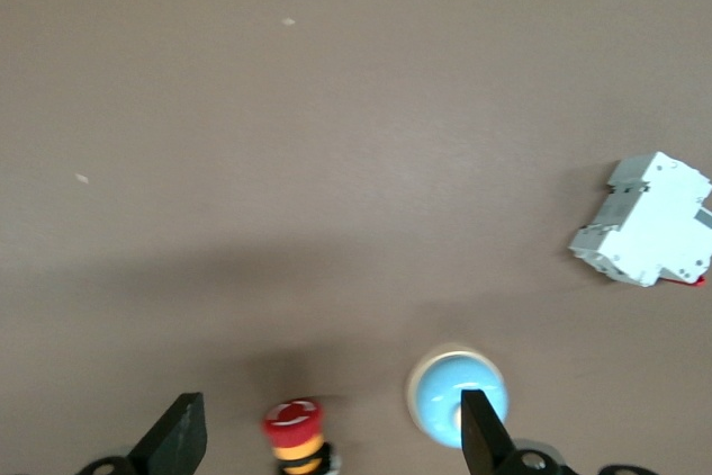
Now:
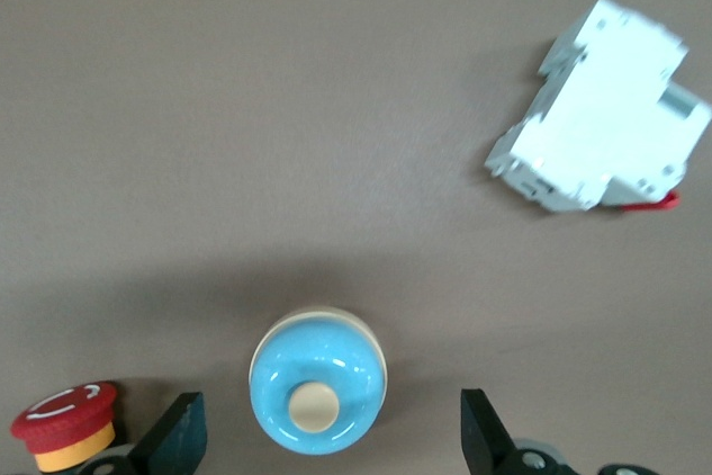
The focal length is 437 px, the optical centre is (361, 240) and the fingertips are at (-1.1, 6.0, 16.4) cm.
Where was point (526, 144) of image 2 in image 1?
[608, 246]
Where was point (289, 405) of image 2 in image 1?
[452, 417]
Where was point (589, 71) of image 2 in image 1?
[652, 198]
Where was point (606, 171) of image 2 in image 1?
[659, 263]
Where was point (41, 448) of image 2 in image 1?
[287, 445]
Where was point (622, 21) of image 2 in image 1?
[672, 167]
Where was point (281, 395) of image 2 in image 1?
[445, 410]
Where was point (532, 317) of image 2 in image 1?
[599, 352]
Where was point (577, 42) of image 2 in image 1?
[643, 179]
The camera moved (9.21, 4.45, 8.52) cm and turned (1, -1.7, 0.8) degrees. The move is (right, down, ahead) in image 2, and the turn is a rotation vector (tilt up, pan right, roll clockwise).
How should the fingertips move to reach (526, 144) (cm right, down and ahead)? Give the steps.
In image 1: (608, 246)
Lens distortion: small
Corrected for the turn = (608, 246) rotated by (-1, 1.7, -0.8) degrees = (626, 250)
Disparity in y = 250 - 144 = 106 px
Pixels from centre = 250 - 240 = 10 px
Depth = (focal length * move down - pixels from centre * move ahead) / disparity = (437 * 4.45 - 10 * 8.52) / 106 = (1944.65 - 85.2) / 106 = 1859.45 / 106 = 17.5 cm
Right of the camera = (x - centre x) * depth / focal length = (526 - 361) * 17.5 / 437 = 6.6 cm
Down from the camera = (y - centre y) * depth / focal length = (144 - 240) * 17.5 / 437 = -3.8 cm
Offset = (right, down, depth) - fingertips = (6.6, -3.8, 17.5) - (-1.1, 6.0, 16.4) = (7.7, -9.8, 1.1) cm
Between the fingers? no
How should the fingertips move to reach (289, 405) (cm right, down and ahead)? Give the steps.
In image 1: (452, 417)
Lens distortion: small
Corrected for the turn = (452, 417) rotated by (-1, 1.7, -0.8) degrees = (469, 426)
Disparity in x = 469 - 289 = 180 px
Pixels from centre = 469 - 361 = 108 px
Depth = (focal length * move right - pixels from centre * move ahead) / disparity = (437 * 9.21 - 108 * 8.52) / 180 = (4024.77 - 920.16) / 180 = 3104.61 / 180 = 17.2 cm
Right of the camera = (x - centre x) * depth / focal length = (289 - 361) * 17.2 / 437 = -2.8 cm
Down from the camera = (y - centre y) * depth / focal length = (405 - 240) * 17.2 / 437 = 6.5 cm
Offset = (right, down, depth) - fingertips = (-2.8, 6.5, 17.2) - (-1.1, 6.0, 16.4) = (-1.7, 0.5, 0.8) cm
Between the fingers? maybe
